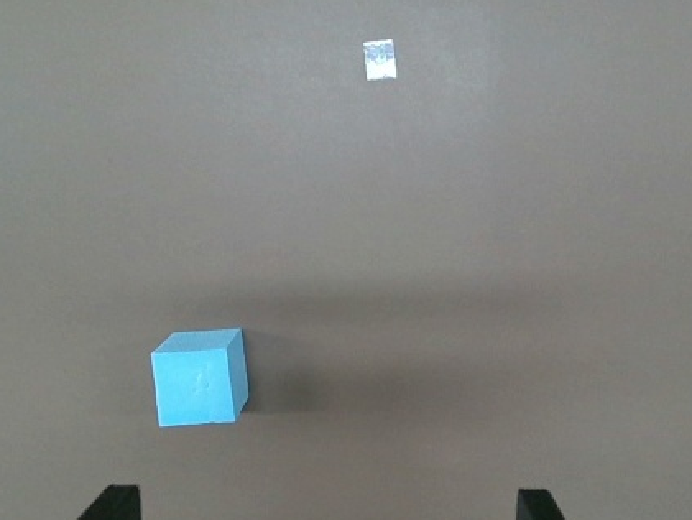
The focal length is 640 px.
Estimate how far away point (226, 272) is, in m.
0.546
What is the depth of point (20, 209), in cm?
53.6
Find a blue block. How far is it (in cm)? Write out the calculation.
Pixel: (199, 367)
Endpoints: (196, 333), (203, 423)
Size in pixels = √((203 - 196)² + (423 - 333)²) = 90 px
Actual size ≈ 7.5 cm
Distance = focal length × actual size / size in pixels = 640 × 7.5 / 90 = 53.3 cm
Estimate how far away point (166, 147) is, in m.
0.526
